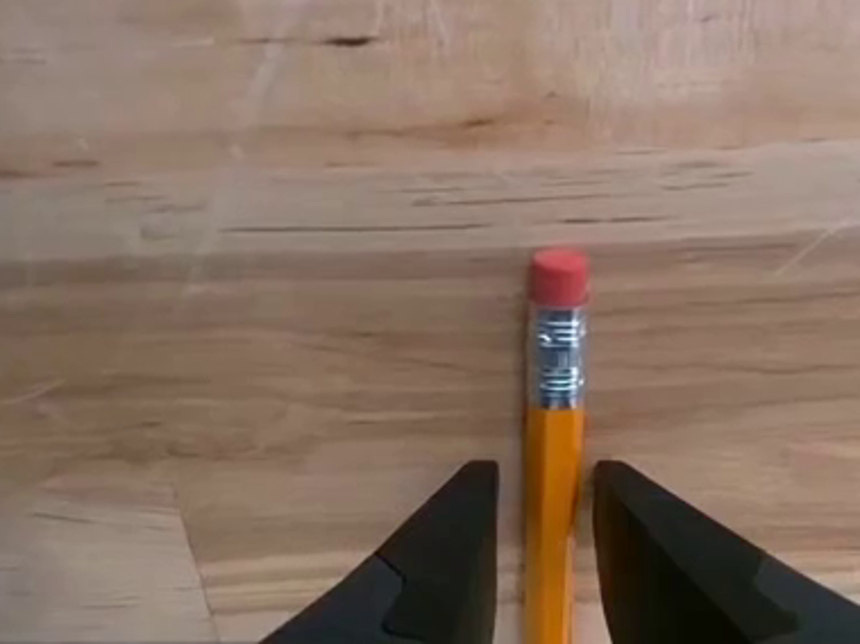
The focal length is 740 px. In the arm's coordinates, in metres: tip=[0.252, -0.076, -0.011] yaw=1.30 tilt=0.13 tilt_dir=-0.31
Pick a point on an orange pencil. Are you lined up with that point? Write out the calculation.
Orange pencil: at (561, 264)
Going straight down, the gripper lands at: (553, 492)
Gap right in the image ~ 0.000 m
Gap up in the image ~ 0.035 m
Image right, in the arm's axes = (cos(yaw), sin(yaw)) = (cos(1.30), sin(1.30)) = (0.267, 0.964)
Image up, in the arm's axes = (-sin(yaw), cos(yaw)) = (-0.964, 0.267)
Move = gap right * image right + gap up * image up = 0.000 * (0.267, 0.964) + 0.035 * (-0.964, 0.267) = (-0.034, 0.009) m
Goal = tip + move = (0.252, -0.076) + (-0.034, 0.009) = (0.218, -0.067) m
Distance to move = sqrt((-0.034)**2 + 0.009**2) = 0.035 m
Lined up (within 0.02 m)? 0.035 >= 0.02, so no
